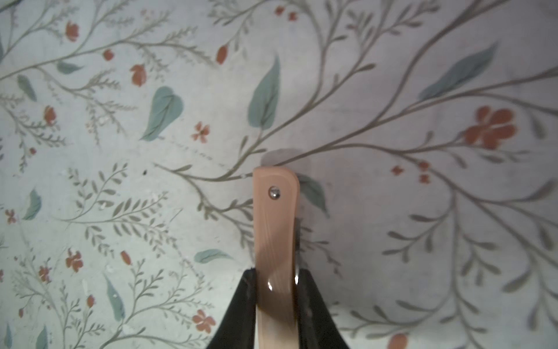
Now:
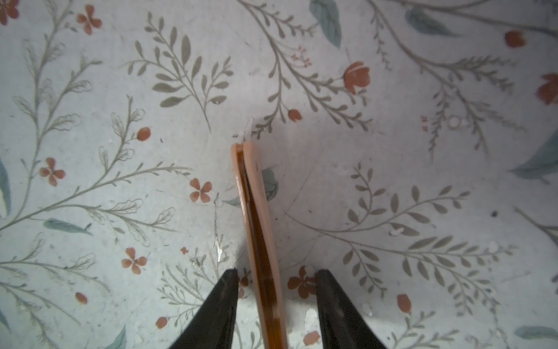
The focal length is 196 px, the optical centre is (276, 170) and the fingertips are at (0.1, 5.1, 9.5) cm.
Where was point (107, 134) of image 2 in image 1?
out of view
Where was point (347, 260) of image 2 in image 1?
[87, 236]
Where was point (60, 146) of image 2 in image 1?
out of view
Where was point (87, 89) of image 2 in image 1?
out of view
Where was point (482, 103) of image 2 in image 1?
[110, 101]
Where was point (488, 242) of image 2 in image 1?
[151, 194]
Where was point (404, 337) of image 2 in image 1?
[136, 285]
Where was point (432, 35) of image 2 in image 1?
[72, 72]
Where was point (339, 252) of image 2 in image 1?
[81, 231]
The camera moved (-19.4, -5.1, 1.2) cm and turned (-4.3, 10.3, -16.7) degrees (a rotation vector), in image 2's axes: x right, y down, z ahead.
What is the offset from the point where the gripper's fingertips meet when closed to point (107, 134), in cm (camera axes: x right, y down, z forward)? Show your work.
In image 1: out of view, so can't triangulate
Depth by eye: about 10.2 cm
Right of the camera = (x - centre x) * depth / focal length = (107 - 276) * 10.2 / 196 = -8.8 cm
Down from the camera = (y - centre y) * depth / focal length = (134 - 170) * 10.2 / 196 = -1.9 cm
Offset = (right, down, depth) - fingertips = (-8.8, -1.9, 10.2) - (0.1, 5.1, 9.5) = (-8.9, -7.0, 0.7) cm
Is that point where the fingertips would close? no
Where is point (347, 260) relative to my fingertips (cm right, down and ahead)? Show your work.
In image 1: (87, 236)
Lens distortion: small
Corrected for the turn = (87, 236) rotated by (4.3, -10.3, 16.7) degrees = (-5, 159)
Disparity in x = -5 - 347 = -352 px
Pixels from centre = -5 - 276 = -281 px
Depth = (focal length * move right - pixels from centre * move ahead) / disparity = (196 * (-19.4) - (-281) * 1.2) / (-352) = (-3802.4 - (-337.2)) / (-352) = -3465.2 / (-352) = 9.8 cm
Right of the camera: about 3.6 cm
Down from the camera: about 4.2 cm
Offset = (right, down, depth) - fingertips = (3.6, 4.2, 9.8) - (0.1, 5.1, 9.5) = (3.5, -0.9, 0.3) cm
Is that point where the fingertips would close? maybe
